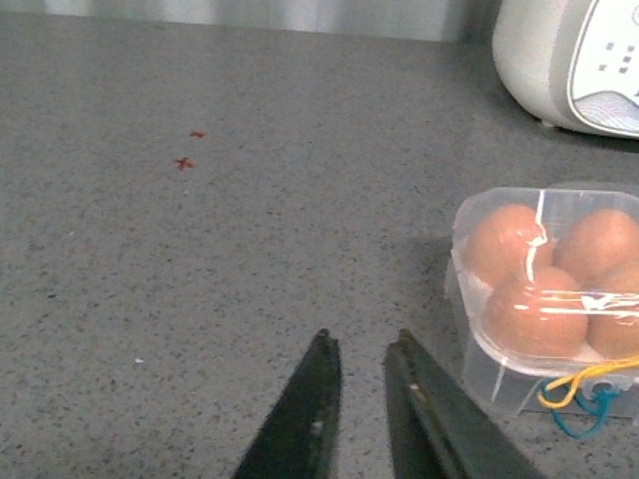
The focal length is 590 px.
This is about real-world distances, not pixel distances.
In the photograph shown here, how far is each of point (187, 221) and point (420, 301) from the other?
0.152 metres

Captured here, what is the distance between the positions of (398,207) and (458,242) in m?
0.106

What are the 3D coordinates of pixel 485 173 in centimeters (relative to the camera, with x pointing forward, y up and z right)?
(45.3, 5.1, 12.7)

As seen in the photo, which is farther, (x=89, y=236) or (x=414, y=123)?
(x=414, y=123)

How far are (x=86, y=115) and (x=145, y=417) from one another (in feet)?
1.041

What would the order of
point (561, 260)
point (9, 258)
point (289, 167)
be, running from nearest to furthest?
point (561, 260), point (9, 258), point (289, 167)

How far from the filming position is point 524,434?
0.262 meters

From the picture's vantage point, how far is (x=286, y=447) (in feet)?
0.232

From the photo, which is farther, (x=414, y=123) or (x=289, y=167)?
(x=414, y=123)

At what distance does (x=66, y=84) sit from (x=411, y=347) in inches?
20.92

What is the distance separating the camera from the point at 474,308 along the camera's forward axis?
0.269m

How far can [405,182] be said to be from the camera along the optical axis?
0.433 metres

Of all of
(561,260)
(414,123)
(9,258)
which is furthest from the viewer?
(414,123)

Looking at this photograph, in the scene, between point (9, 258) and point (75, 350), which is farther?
point (9, 258)

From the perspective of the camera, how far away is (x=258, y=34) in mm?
703

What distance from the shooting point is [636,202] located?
0.974ft

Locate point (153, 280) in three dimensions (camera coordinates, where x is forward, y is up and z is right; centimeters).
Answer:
(32.1, -2.3, -9.1)

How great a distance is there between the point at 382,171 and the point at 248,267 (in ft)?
0.500

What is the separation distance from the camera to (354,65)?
0.638 m

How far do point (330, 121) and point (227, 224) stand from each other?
179 mm

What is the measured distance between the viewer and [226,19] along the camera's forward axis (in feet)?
2.351

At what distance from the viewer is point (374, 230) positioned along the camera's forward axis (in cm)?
37.7

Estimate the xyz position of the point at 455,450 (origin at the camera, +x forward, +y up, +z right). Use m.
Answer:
(0.071, -0.025, 0.016)
